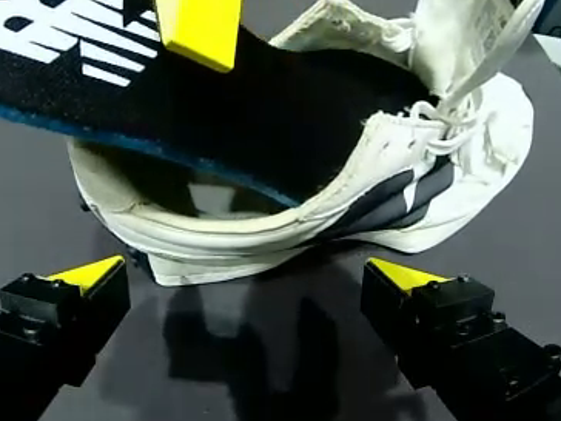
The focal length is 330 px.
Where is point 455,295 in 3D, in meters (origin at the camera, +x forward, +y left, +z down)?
(0.080, -0.048, 0.026)

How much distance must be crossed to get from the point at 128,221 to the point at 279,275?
0.341 feet

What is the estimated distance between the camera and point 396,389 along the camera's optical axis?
171mm

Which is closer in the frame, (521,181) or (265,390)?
(265,390)

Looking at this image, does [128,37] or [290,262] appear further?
[290,262]

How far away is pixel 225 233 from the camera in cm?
11.7

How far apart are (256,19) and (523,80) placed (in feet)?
0.927

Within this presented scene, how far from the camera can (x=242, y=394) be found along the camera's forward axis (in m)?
0.169

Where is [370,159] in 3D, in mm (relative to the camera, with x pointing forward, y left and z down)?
(106, -30, -16)

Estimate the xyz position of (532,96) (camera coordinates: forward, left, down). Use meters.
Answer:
(0.244, -0.261, -0.099)

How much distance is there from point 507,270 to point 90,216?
0.969 ft

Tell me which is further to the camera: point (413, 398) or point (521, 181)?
point (521, 181)

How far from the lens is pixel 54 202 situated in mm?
196

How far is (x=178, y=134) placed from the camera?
0.072m

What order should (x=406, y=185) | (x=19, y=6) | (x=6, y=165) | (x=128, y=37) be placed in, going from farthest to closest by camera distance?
(x=6, y=165) > (x=406, y=185) > (x=128, y=37) > (x=19, y=6)

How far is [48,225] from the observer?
0.191 m

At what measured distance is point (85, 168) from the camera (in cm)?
9.7

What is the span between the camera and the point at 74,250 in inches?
7.39

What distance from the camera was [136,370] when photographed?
16.8cm

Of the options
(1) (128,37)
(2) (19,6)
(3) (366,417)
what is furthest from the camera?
(3) (366,417)

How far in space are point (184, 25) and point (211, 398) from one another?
18.6 cm

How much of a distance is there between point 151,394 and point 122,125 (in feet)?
0.566

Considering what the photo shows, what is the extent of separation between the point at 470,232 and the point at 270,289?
142mm
